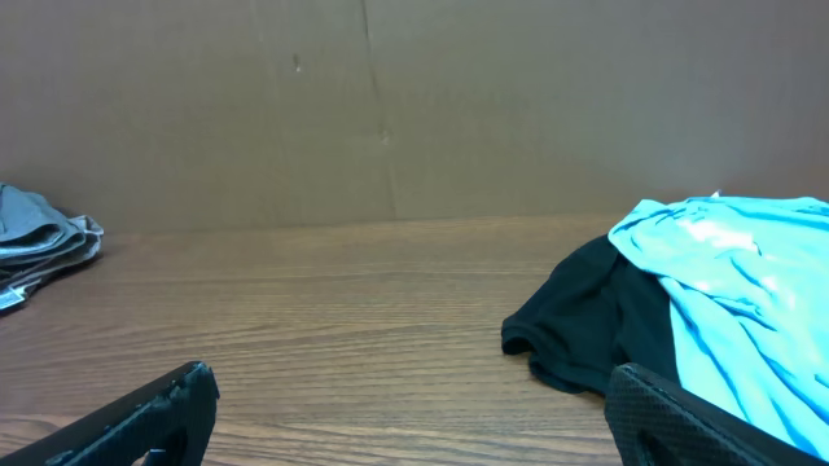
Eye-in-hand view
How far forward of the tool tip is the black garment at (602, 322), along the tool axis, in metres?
0.223 metres

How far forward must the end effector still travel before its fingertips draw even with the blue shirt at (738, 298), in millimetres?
218 millimetres

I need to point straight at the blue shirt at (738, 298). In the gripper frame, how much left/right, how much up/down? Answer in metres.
right by 0.268 metres and down by 0.121 metres

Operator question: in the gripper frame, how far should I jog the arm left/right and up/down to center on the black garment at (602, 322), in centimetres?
right by 16.3 centimetres and down by 14.9 centimetres

